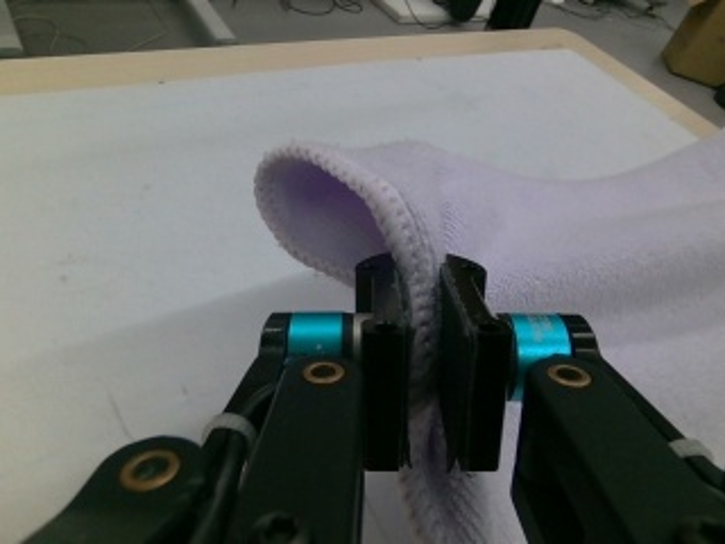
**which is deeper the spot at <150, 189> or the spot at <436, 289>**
spot at <150, 189>

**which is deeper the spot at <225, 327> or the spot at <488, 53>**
spot at <488, 53>

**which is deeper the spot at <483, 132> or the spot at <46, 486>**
spot at <483, 132>

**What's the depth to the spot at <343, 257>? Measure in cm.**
17.5

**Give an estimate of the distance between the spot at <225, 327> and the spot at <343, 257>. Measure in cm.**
6.0

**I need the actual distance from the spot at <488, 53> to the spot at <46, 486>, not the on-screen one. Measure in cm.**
44.8

